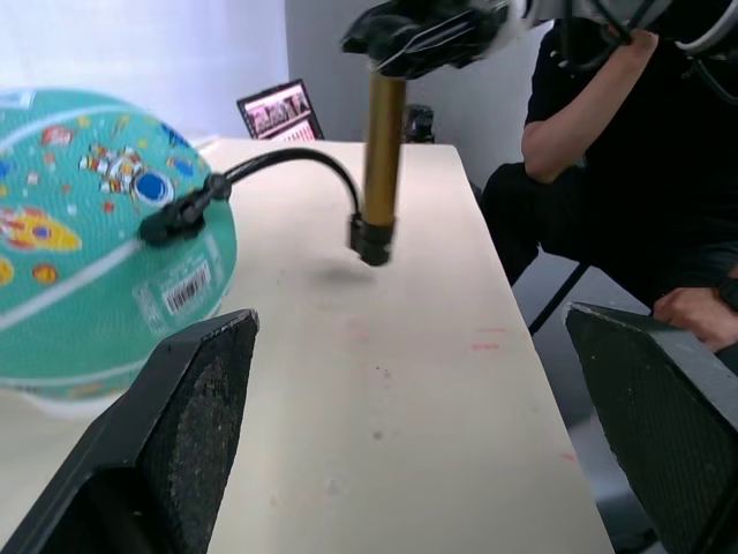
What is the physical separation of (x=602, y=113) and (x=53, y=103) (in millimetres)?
812

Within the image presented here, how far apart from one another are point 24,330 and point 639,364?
226 mm

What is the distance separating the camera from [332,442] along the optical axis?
0.823 ft

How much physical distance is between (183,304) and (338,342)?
0.401 feet

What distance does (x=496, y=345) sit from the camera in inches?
12.86

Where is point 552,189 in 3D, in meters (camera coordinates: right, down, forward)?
(0.371, -0.168, 0.900)

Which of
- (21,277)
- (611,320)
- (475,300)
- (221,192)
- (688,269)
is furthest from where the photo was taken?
(688,269)

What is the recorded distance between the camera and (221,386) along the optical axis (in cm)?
7.8

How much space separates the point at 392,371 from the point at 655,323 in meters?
0.230

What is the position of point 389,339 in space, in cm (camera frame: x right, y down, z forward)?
(1.5, 4.7, 32.6)

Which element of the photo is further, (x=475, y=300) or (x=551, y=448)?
(x=475, y=300)

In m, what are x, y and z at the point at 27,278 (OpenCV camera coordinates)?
(-0.142, 0.002, 0.186)

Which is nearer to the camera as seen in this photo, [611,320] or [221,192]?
[611,320]

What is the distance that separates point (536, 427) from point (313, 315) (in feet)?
0.568

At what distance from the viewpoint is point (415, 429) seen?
0.854 ft

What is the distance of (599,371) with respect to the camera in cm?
9.0

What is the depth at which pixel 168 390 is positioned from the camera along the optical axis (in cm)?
6.2

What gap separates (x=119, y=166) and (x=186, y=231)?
4.5 centimetres

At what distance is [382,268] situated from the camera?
1.332 feet

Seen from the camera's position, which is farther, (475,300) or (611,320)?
(475,300)

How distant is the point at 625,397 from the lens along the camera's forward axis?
0.260 feet

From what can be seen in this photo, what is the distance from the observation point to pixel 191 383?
0.067 metres

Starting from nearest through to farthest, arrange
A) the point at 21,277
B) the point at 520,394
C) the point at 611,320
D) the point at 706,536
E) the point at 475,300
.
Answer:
the point at 706,536 → the point at 611,320 → the point at 21,277 → the point at 520,394 → the point at 475,300
